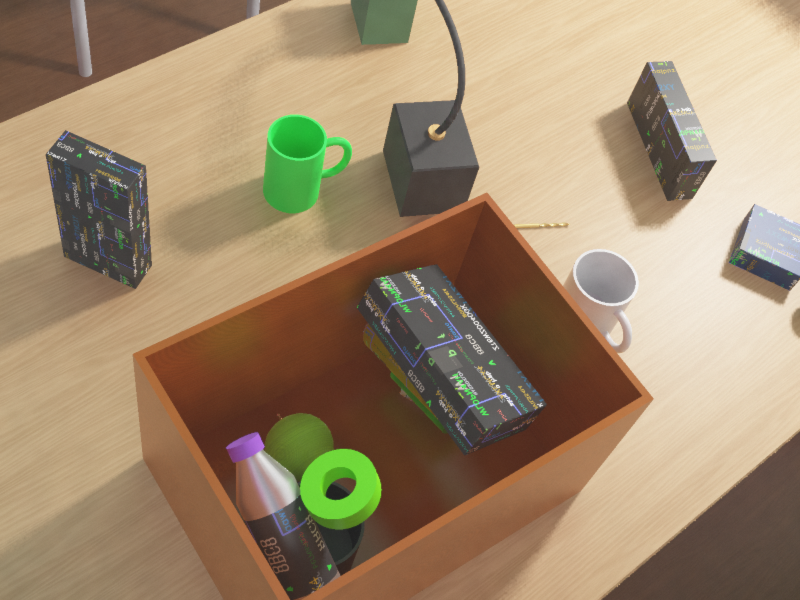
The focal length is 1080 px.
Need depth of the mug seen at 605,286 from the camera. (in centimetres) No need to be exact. The mug seen at 605,286 sits about 127cm away.
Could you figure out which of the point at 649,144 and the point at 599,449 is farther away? Looks like the point at 649,144.
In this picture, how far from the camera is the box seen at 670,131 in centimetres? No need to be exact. Somewhere near 137cm.
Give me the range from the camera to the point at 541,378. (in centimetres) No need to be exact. About 111cm.
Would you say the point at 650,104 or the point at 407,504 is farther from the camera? The point at 650,104 sits farther back.
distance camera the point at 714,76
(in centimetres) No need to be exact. 153cm from the camera.
